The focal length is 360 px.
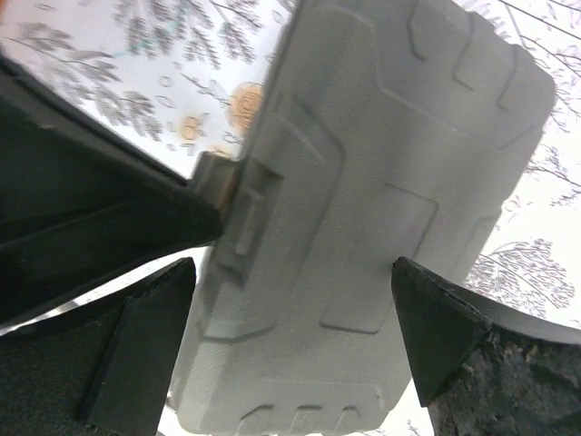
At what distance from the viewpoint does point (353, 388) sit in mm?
173

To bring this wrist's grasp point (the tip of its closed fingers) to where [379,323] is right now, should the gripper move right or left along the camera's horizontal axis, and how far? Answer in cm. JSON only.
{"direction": "right", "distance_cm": 4.0}

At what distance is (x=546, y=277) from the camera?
20.4cm

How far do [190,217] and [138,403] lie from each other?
6.0 centimetres

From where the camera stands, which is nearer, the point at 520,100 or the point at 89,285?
the point at 89,285

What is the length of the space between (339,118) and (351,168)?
18 millimetres

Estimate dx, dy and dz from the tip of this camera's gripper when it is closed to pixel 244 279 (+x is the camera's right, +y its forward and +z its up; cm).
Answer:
(-1.7, -1.9, -0.2)

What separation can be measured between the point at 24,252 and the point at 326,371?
12.6 centimetres

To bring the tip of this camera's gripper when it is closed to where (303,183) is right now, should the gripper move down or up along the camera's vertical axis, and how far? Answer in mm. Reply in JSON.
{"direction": "up", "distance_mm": 32}

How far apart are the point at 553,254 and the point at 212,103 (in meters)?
0.215

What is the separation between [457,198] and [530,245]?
8.7 centimetres

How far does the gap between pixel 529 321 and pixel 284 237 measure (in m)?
0.076

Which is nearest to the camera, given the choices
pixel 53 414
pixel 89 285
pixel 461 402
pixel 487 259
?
pixel 53 414

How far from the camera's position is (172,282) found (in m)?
0.122

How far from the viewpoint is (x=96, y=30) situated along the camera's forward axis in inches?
8.18

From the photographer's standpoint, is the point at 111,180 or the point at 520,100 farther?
the point at 520,100

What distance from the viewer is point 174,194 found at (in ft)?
0.389

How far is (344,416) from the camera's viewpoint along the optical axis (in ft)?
0.587

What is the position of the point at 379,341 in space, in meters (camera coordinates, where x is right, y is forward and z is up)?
(0.040, 0.168, -0.057)

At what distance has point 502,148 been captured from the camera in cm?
15.0

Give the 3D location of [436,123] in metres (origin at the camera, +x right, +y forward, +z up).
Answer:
(0.053, 0.132, 0.037)

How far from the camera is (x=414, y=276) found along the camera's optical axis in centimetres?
12.1

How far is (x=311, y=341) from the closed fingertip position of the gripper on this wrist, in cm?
3.3

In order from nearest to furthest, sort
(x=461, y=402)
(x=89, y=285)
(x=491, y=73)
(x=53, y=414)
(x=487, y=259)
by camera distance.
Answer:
(x=53, y=414)
(x=461, y=402)
(x=89, y=285)
(x=491, y=73)
(x=487, y=259)

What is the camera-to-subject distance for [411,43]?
11.8 cm

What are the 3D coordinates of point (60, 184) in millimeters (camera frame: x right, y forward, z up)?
(-64, 97, 10)

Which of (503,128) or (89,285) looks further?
(503,128)
